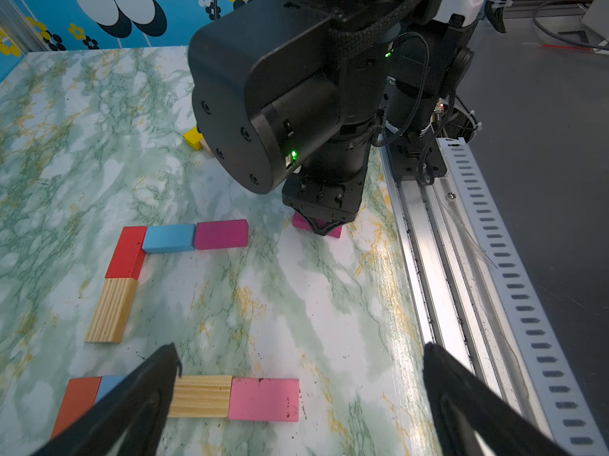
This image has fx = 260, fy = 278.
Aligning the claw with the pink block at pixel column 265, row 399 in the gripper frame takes 2.5 centimeters to the left and 14.6 centimeters down.
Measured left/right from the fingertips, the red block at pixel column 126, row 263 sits 18.9 centimeters to the left.
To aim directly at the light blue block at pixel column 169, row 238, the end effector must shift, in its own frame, down.
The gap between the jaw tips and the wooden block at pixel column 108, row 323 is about 25.3 centimeters.
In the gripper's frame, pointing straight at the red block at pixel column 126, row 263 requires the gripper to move down.
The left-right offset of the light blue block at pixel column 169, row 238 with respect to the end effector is 14.7 centimeters to the left.
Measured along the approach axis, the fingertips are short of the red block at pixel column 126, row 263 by 17.1 centimeters.
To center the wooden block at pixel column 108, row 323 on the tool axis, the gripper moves 18.7 centimeters to the left and 12.1 centimeters down.
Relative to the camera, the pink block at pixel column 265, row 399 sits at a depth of 22.1 centimeters.
